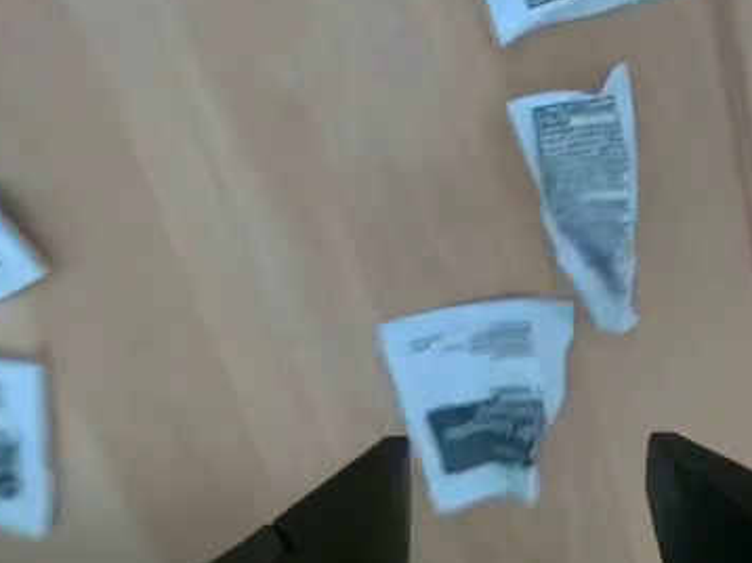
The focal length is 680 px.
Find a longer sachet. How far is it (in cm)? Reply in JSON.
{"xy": [582, 194], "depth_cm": 16.2}
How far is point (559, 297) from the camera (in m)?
0.171
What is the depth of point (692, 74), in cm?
15.1
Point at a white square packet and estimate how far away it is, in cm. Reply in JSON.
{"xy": [477, 393], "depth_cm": 18.1}
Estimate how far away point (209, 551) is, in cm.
20.7
